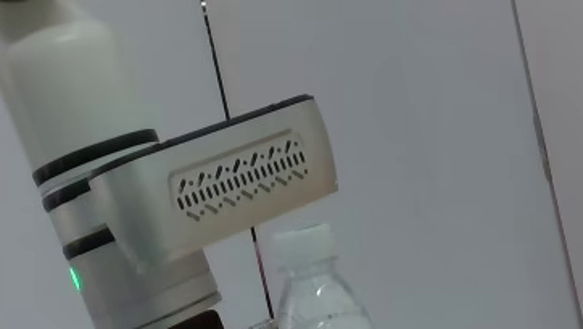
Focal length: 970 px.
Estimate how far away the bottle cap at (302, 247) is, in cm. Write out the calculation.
True span ~ 3.1 cm
Edge pixels: (276, 253), (334, 241)
Span in pixels = sqrt((334 - 276)**2 + (253 - 241)**2) = 59 px
Distance = focal length * true span / span in pixels = 970 * 3.1 / 59 = 51.0 cm
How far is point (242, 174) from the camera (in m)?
0.40
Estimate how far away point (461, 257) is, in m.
0.79
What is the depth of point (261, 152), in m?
0.40
